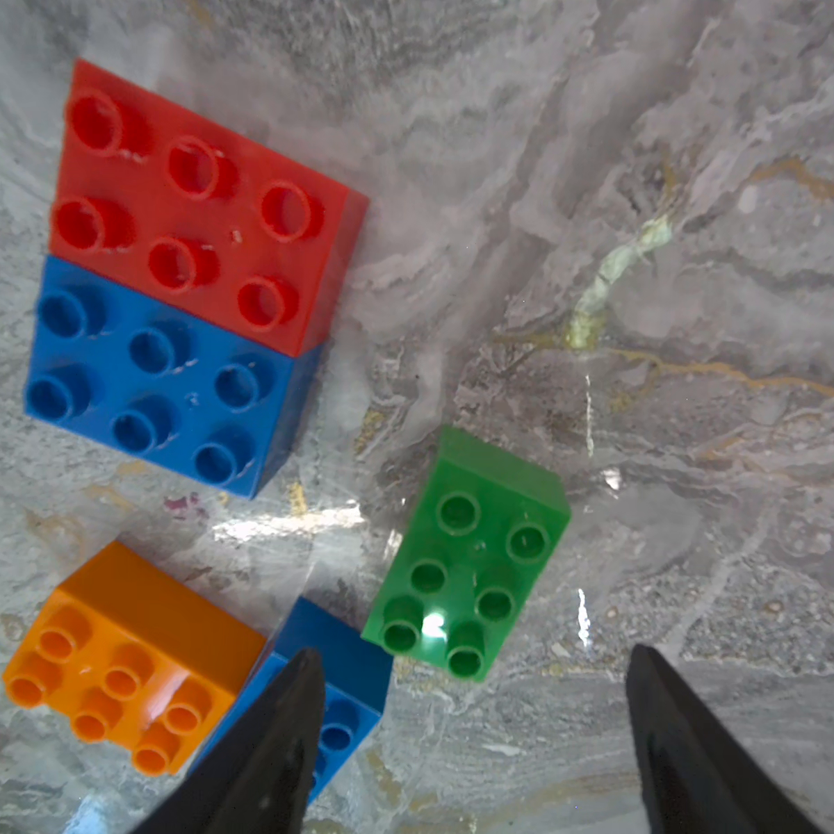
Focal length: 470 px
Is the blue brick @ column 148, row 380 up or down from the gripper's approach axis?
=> up
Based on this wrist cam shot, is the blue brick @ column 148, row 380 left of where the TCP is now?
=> yes
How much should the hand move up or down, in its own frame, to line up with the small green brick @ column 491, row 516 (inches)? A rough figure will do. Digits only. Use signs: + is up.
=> 1
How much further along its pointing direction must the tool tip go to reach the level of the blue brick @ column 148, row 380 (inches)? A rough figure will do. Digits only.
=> 1
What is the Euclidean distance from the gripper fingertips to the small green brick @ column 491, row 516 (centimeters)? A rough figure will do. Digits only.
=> 3
